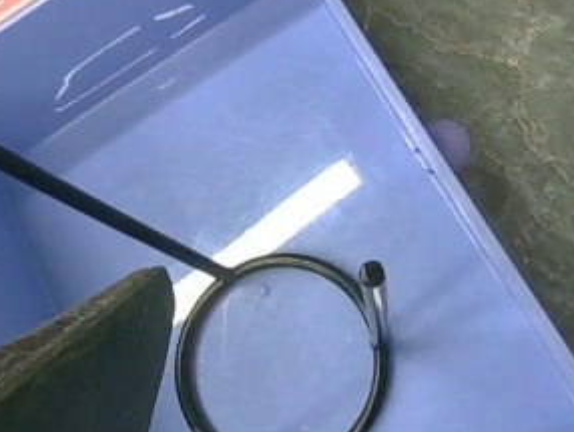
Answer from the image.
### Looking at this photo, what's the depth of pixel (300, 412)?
29.3 cm

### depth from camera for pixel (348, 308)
29.3 cm

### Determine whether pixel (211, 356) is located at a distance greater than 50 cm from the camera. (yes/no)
no

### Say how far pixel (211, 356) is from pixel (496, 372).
10.8 cm

